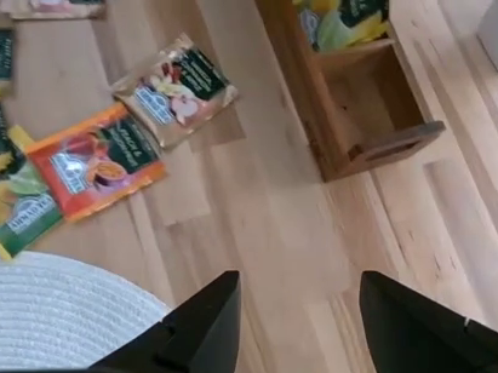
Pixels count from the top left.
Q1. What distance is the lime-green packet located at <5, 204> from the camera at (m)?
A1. 0.262 m

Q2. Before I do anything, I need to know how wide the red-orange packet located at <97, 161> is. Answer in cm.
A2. 7.9 cm

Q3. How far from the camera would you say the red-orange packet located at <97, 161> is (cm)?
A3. 27.9 cm

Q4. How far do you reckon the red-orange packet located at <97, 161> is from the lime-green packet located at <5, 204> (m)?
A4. 0.066 m

